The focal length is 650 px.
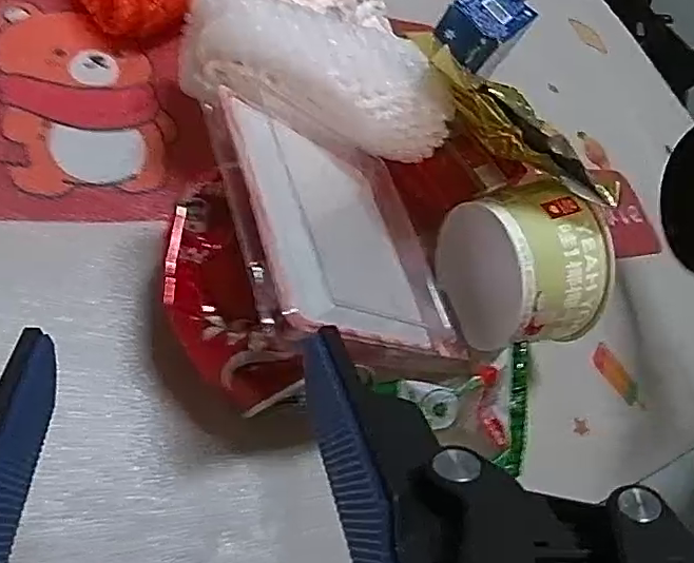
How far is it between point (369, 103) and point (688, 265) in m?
0.224

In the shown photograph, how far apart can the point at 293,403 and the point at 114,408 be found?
73 mm

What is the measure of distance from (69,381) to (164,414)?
0.128ft

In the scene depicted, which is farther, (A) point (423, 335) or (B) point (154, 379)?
(A) point (423, 335)

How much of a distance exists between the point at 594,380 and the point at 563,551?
1.036ft

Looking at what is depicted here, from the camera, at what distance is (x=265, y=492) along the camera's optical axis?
0.248 m

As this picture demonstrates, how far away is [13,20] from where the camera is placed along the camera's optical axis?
0.298m

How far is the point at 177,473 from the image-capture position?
235 mm

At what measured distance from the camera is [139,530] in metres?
0.217

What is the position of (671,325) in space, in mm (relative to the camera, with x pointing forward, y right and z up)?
(435, 240, -40)

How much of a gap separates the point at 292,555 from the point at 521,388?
13.1cm

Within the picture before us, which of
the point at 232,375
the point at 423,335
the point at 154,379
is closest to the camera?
the point at 232,375

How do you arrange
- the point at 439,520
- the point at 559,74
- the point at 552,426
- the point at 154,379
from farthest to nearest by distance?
the point at 559,74, the point at 552,426, the point at 154,379, the point at 439,520

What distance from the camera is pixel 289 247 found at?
0.209m

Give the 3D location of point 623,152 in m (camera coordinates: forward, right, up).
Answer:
(0.528, 0.248, 0.100)

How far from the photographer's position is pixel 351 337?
0.221 metres

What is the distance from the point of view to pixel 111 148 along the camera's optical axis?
0.290 metres

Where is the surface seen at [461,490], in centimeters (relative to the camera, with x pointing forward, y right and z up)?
(8.2, 1.6, -2.7)

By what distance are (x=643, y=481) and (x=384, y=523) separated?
340 millimetres

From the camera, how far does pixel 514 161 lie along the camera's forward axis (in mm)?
296

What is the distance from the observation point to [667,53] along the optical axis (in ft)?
3.833

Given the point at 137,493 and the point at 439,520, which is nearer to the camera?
the point at 439,520
